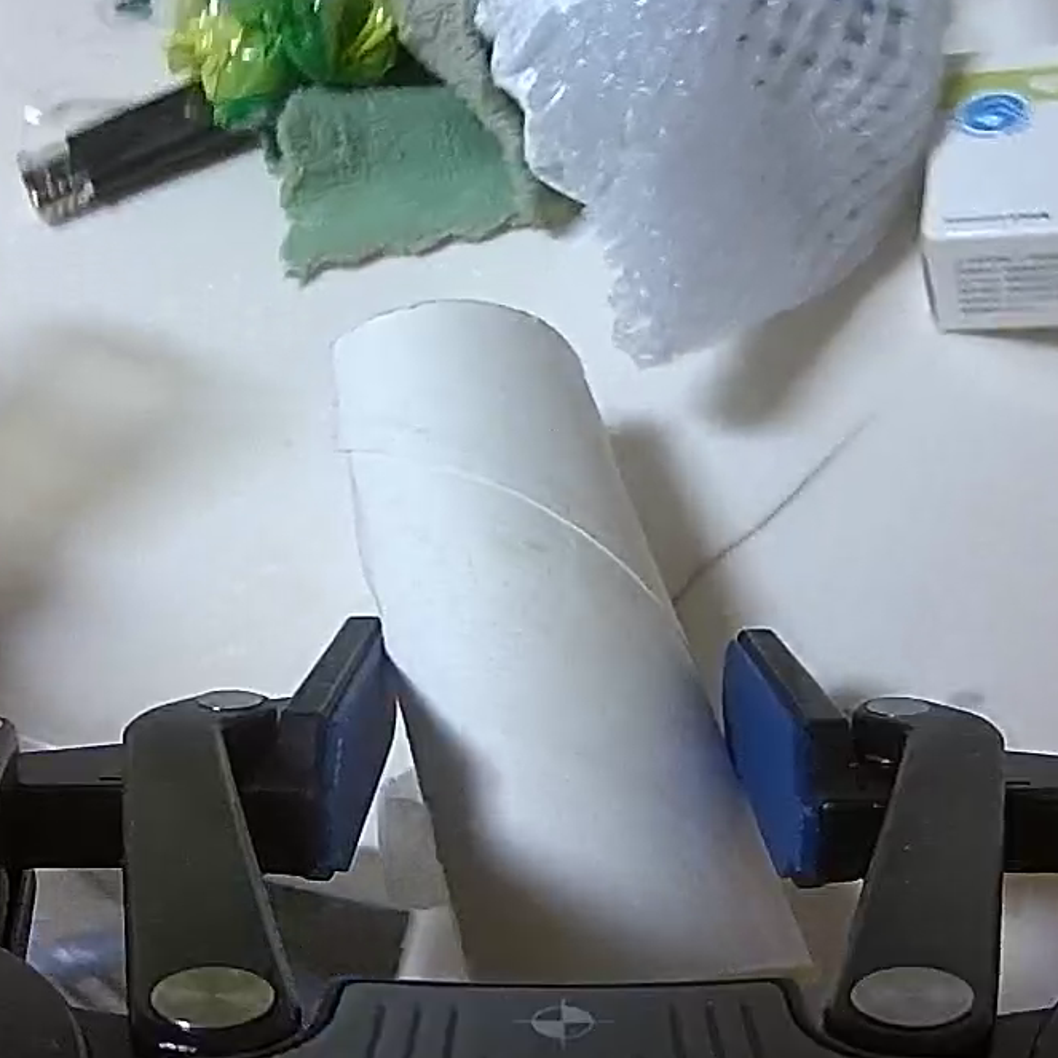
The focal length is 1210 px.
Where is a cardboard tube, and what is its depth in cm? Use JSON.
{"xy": [533, 541], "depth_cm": 13.5}
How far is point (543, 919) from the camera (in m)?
0.104
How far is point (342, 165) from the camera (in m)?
0.256
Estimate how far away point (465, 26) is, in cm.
24.0
